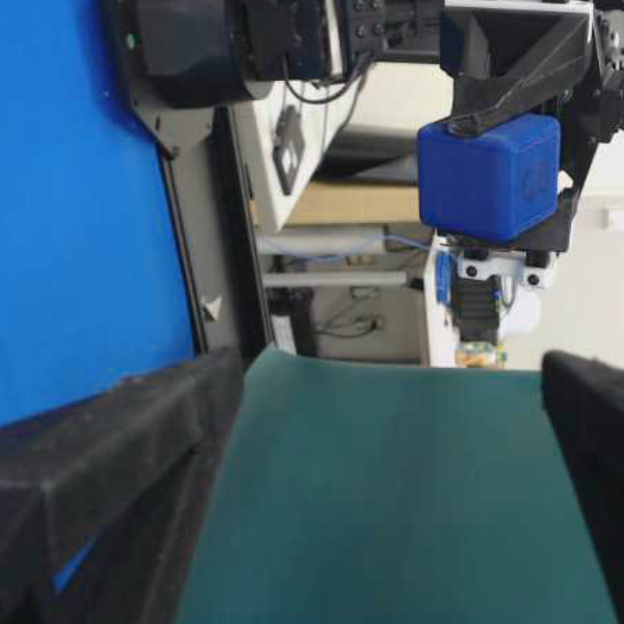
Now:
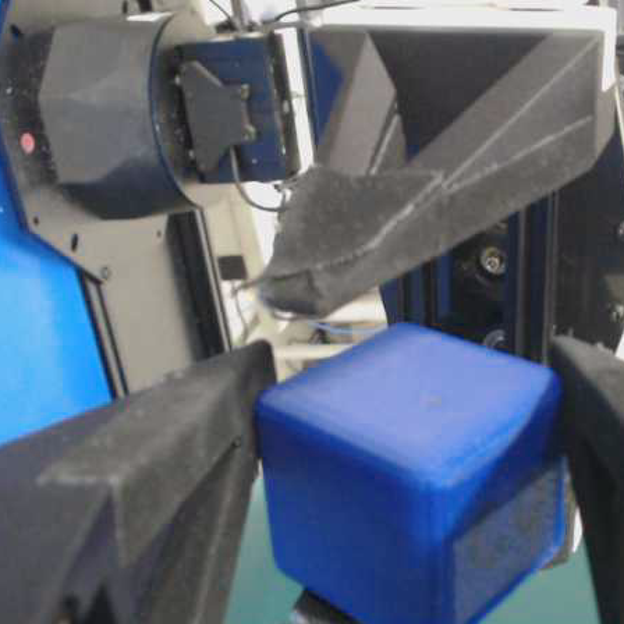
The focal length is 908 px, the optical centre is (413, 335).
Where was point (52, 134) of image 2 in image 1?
[145, 36]
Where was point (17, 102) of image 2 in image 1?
[123, 8]
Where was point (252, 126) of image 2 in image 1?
[299, 35]
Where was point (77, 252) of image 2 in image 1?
[159, 131]
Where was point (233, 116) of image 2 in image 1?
[284, 27]
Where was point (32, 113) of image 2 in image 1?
[132, 18]
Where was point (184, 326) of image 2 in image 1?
[219, 209]
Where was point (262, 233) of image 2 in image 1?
[265, 147]
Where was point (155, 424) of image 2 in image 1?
on the gripper
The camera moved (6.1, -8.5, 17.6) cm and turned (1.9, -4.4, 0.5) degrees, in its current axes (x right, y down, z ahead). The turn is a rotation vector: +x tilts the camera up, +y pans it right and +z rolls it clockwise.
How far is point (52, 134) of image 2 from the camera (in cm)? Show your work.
Same point in image 1: (145, 36)
Lens distortion: small
With the camera's turn undone = (145, 36) rotated by (-1.9, 4.4, -0.5) degrees = (219, 76)
Disparity in x = 219 - 52 = 167 px
Pixels from centre = 219 - 413 = -194 px
Depth = (focal length * move right - pixels from centre * move ahead) / disparity = (908 * 6.1 - (-194) * 17.6) / 167 = (5538.8 - (-3414.4)) / 167 = 8953.2 / 167 = 53.6 cm
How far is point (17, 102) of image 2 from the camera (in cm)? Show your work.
Same point in image 1: (123, 8)
Lens distortion: small
With the camera's turn undone = (123, 8) rotated by (-1.9, 4.4, -0.5) degrees = (198, 50)
Disparity in x = 198 - 17 = 181 px
Pixels from centre = 198 - 413 = -215 px
Depth = (focal length * move right - pixels from centre * move ahead) / disparity = (908 * 6.1 - (-215) * 17.6) / 181 = (5538.8 - (-3784)) / 181 = 9322.8 / 181 = 51.5 cm
